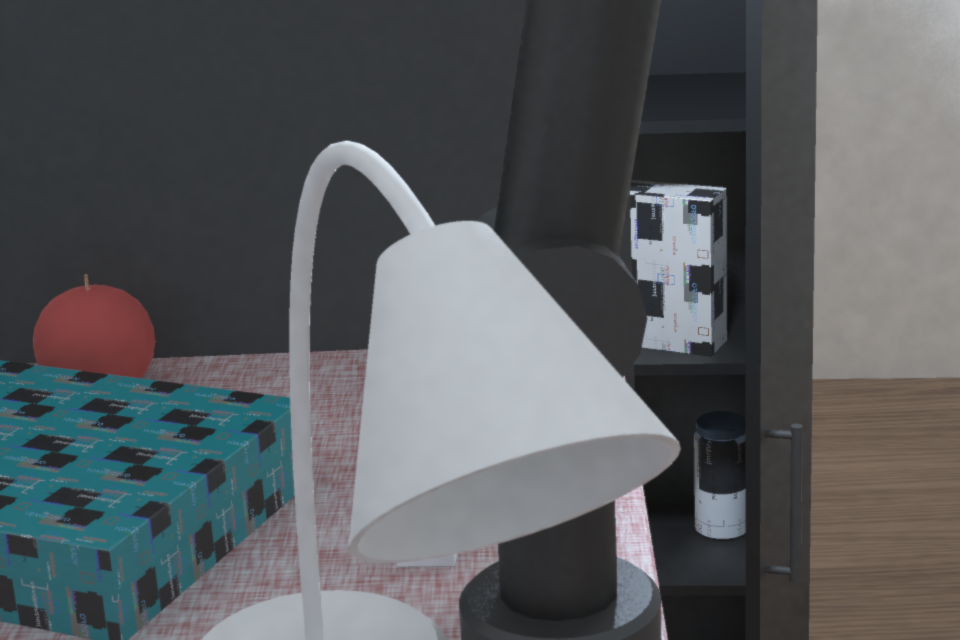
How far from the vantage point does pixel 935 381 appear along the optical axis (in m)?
3.542

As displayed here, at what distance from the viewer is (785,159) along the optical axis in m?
1.791

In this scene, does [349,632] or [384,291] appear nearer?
[384,291]

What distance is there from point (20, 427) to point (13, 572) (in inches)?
5.42

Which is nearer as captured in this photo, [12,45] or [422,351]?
[422,351]

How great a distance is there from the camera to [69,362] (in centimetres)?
118.7

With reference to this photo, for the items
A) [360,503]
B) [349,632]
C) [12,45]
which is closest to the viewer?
[360,503]

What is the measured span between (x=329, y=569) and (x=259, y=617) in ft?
0.285

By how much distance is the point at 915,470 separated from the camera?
125.13 inches

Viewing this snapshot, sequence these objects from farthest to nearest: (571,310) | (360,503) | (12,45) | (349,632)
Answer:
1. (12,45)
2. (349,632)
3. (571,310)
4. (360,503)

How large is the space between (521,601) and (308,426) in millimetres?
132

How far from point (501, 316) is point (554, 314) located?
2.1cm

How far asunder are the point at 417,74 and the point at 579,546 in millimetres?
472

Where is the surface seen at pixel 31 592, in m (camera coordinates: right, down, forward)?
(-0.226, 0.138, 0.930)

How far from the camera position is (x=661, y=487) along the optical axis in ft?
7.960

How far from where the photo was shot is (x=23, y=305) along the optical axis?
1.278m

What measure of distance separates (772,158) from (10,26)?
76.5 centimetres

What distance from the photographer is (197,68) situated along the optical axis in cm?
121.8

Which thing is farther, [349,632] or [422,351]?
[349,632]

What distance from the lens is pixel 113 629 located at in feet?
3.003

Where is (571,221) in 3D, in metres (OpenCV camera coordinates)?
(0.039, -0.042, 0.784)

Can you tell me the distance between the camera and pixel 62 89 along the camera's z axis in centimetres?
122.4

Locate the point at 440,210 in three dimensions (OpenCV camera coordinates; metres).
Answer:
(-0.027, -0.074, 1.250)
